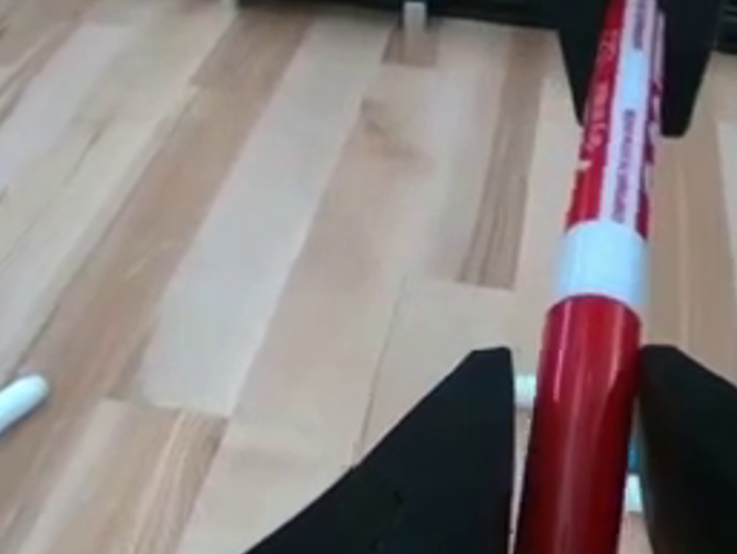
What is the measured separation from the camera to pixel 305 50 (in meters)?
0.500

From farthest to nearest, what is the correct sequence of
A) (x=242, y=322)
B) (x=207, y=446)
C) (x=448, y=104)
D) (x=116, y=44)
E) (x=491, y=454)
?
1. (x=116, y=44)
2. (x=448, y=104)
3. (x=242, y=322)
4. (x=207, y=446)
5. (x=491, y=454)

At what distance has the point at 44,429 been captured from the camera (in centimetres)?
32.2

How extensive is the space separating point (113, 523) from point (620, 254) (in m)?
0.228

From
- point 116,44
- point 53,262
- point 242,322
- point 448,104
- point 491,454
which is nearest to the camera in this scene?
point 491,454

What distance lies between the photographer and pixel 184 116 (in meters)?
0.453

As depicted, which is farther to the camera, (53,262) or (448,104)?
(448,104)

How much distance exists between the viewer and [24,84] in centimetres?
47.4

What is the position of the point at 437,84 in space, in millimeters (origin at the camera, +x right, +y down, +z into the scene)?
(36, -100, 477)

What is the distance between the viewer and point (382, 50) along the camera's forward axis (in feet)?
1.643

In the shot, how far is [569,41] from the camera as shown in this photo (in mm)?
146

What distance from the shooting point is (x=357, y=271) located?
37.5cm

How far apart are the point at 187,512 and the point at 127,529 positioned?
0.018 meters

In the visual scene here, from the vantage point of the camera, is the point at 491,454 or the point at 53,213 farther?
the point at 53,213

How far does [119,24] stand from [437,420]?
48.0 cm

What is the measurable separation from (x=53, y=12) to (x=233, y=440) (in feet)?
1.040

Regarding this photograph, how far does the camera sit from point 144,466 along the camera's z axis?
1.017ft

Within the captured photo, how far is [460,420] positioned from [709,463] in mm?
22

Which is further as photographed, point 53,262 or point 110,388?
point 53,262

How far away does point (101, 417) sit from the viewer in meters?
0.325

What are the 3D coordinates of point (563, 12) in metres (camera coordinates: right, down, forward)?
(0.031, -0.042, 0.144)

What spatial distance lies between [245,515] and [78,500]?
51 mm

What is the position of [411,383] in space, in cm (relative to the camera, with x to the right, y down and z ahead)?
(1.6, 3.7, 33.3)
